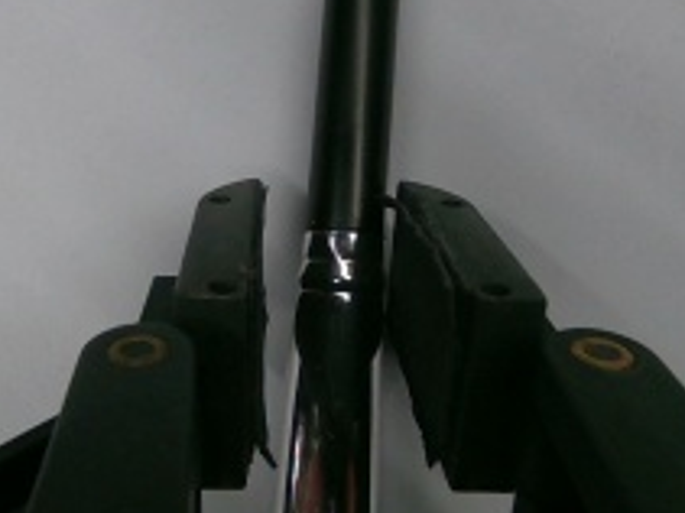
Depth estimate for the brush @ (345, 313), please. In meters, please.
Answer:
around 0.089 m
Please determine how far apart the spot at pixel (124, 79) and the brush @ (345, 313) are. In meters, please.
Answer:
around 0.058 m
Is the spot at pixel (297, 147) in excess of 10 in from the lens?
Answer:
no
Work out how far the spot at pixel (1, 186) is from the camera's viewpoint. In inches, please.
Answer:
around 4.4 in
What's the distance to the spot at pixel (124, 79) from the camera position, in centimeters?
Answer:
around 11.5 cm
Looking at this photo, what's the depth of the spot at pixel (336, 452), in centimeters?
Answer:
around 8.6 cm
